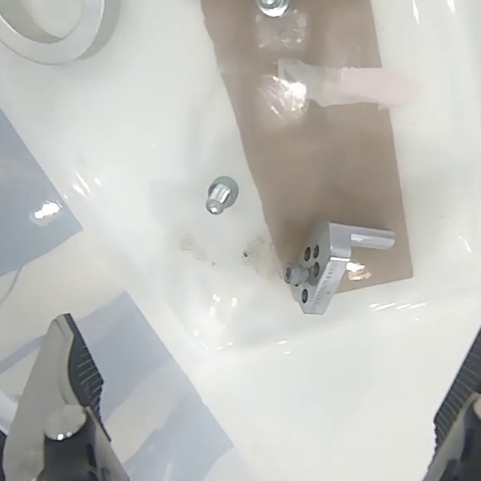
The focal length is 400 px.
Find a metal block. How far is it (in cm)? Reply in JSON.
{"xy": [330, 262], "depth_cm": 17.0}
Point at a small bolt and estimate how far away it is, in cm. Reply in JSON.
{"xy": [222, 195], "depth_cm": 16.9}
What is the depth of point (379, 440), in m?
0.282
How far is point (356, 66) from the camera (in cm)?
14.8
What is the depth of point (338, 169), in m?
0.171
